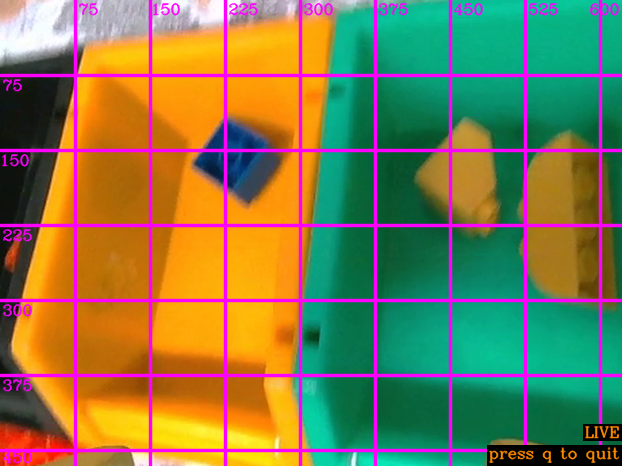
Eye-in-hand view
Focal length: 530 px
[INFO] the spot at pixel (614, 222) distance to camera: 22 cm
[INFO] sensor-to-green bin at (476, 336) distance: 22 cm
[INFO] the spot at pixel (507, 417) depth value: 21 cm
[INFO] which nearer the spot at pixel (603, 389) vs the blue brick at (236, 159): the spot at pixel (603, 389)
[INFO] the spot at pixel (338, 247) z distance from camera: 17 cm
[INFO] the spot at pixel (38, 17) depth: 39 cm
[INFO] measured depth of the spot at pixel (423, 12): 19 cm
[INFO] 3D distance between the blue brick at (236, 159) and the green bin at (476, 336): 14 cm
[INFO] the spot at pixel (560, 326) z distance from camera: 21 cm
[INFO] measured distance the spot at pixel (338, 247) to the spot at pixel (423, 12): 9 cm
